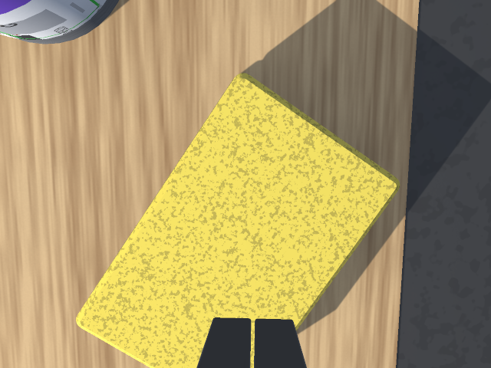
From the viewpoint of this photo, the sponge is 18.2 cm away.
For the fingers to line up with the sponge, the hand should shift 0.6 cm to the left.
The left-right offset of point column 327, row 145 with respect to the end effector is 2.6 cm to the right.
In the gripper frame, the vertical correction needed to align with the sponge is 0.3 cm up.
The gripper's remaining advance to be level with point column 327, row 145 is 7.1 cm.
